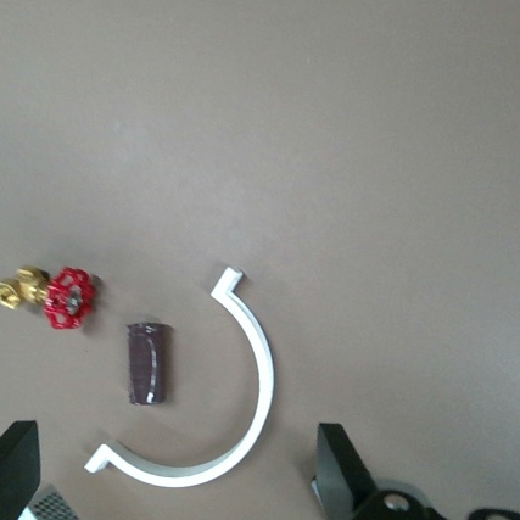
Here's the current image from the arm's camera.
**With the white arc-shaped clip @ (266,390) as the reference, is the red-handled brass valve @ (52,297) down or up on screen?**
up

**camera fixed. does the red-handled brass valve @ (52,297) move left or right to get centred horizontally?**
right

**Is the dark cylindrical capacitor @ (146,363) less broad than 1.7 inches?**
yes

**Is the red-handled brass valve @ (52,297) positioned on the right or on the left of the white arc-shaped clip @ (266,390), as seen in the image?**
left

